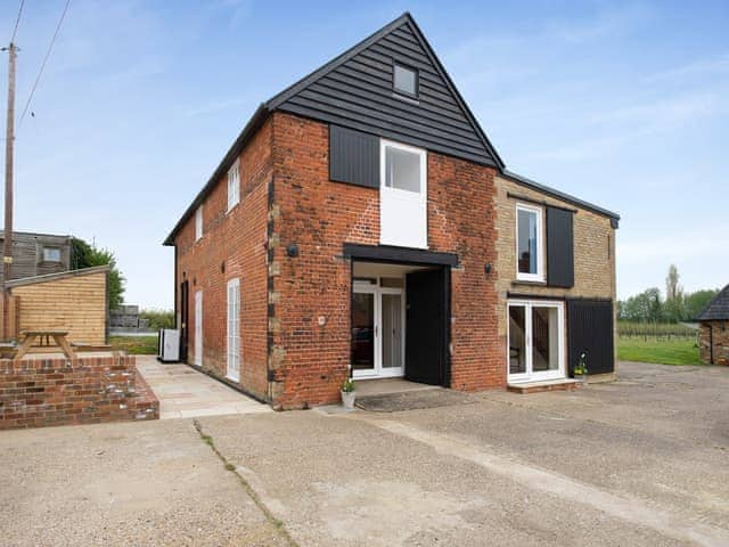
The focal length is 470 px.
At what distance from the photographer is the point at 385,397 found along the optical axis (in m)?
8.62

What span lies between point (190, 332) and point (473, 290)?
9.90 meters

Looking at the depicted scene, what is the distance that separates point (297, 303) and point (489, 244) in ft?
15.9

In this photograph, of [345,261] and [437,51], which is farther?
[437,51]

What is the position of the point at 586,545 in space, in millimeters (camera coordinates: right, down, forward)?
(1460, 1790, 3119)

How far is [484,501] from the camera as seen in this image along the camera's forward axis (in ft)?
12.7

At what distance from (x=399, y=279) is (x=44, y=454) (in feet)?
25.8

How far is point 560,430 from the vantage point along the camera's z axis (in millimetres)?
6699

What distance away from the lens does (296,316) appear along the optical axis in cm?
783

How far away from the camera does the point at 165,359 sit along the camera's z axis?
15.8 metres

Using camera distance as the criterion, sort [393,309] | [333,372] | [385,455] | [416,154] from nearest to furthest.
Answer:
[385,455] < [333,372] < [416,154] < [393,309]

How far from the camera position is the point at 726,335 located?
18516mm

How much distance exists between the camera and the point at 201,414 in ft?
23.9

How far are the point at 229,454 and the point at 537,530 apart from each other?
3.23 meters

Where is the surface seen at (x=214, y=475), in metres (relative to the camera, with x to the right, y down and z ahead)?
(-1.39, 1.88, 4.41)

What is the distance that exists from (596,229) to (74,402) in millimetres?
12757

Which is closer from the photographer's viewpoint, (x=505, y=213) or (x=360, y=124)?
(x=360, y=124)

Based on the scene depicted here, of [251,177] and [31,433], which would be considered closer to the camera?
[31,433]

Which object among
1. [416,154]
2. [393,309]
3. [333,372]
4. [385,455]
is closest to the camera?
[385,455]

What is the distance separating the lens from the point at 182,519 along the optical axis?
3.42 m

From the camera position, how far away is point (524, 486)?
4.30 metres

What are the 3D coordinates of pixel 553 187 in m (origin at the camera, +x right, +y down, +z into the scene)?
(4.81, -2.19, 12.07)

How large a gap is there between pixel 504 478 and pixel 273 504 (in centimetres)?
220
